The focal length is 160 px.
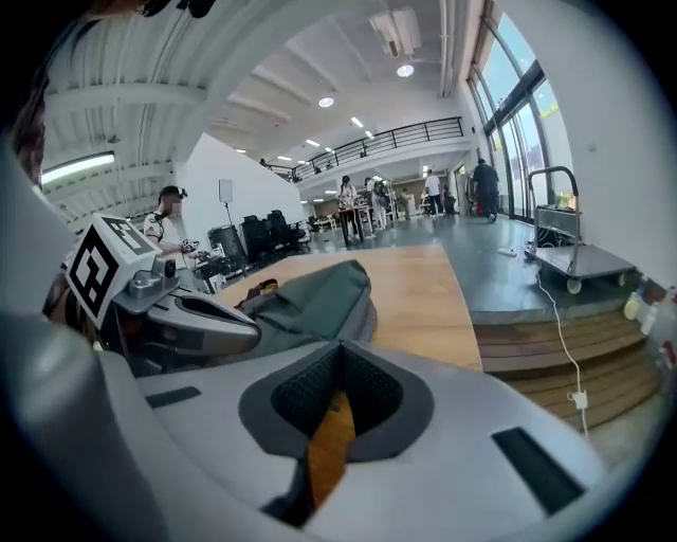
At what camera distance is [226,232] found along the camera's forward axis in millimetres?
2876

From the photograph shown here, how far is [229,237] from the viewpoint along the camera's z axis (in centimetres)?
291.7

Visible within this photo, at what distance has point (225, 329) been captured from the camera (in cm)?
11.2

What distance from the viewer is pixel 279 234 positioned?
374.6cm

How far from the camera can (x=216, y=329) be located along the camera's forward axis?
0.105 metres
